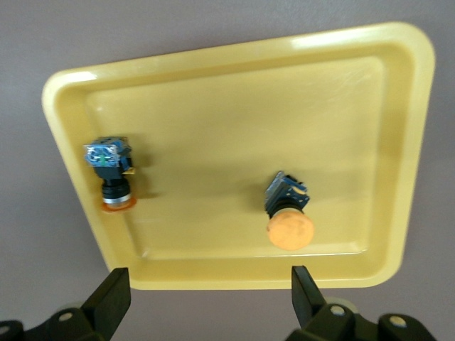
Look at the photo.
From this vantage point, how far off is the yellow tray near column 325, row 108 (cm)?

From where the picture was taken, the yellow tray near column 325, row 108 is about 25 centimeters away.

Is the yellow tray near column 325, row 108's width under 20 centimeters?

No

